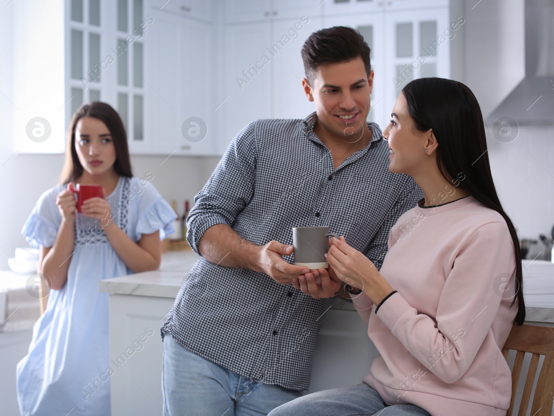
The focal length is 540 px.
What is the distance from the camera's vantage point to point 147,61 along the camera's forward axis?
3150 millimetres

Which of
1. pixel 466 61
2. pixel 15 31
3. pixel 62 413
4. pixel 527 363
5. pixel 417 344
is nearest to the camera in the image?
pixel 417 344

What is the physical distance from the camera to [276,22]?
3.52 meters

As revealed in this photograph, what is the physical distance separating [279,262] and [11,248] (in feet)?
7.25

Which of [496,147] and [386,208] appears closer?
[386,208]

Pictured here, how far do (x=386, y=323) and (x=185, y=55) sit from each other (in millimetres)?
2782

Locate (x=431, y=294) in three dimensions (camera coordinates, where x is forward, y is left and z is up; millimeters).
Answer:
(1040, -295, -166)

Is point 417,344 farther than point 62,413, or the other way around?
point 62,413

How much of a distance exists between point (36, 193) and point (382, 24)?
2228mm

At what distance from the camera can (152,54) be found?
3.19 m

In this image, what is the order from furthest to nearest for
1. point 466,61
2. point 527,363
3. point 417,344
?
point 466,61
point 527,363
point 417,344

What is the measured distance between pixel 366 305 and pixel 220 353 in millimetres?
365

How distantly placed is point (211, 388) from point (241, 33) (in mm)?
2805

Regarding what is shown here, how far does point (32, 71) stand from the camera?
2709 millimetres

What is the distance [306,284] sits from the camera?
45.0 inches

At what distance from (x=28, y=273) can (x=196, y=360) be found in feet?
5.50

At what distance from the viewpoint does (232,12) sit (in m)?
3.61

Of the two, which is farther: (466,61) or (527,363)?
(466,61)

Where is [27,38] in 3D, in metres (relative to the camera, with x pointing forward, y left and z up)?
(2.71, 1.25, 0.85)

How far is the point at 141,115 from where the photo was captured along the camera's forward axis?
124 inches

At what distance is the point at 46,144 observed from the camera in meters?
2.72

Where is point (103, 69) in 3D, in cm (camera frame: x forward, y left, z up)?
(284, 91, 72)

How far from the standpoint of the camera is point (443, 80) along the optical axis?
3.62 ft
